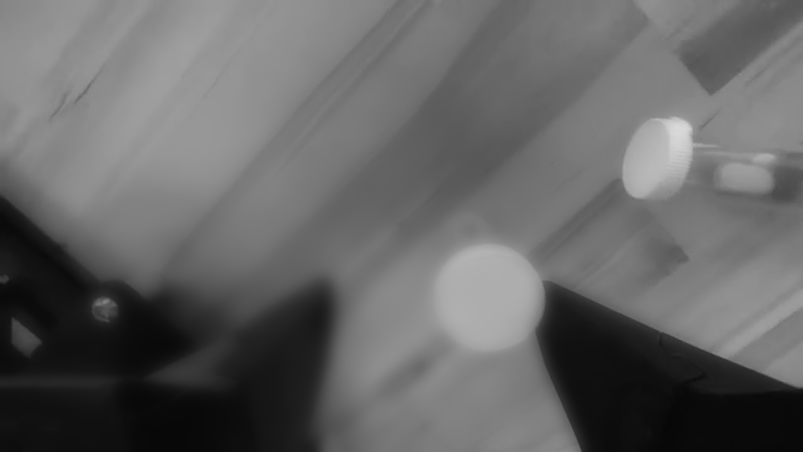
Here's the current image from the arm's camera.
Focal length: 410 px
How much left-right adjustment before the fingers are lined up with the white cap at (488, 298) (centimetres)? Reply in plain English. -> About 0.9cm right, I think.
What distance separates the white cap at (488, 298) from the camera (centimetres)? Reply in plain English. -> Its depth is about 9.2cm.
